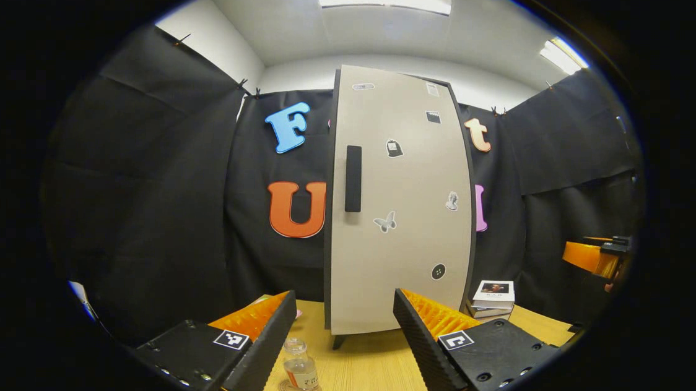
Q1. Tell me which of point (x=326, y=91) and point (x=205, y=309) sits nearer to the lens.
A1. point (x=205, y=309)

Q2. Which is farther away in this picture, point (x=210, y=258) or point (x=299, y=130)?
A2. point (x=299, y=130)

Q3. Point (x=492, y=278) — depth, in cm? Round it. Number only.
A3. 80

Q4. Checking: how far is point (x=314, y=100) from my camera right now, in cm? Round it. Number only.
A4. 103

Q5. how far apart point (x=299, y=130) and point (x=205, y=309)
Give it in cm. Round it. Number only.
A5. 117

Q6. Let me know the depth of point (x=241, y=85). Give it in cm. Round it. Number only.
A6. 90

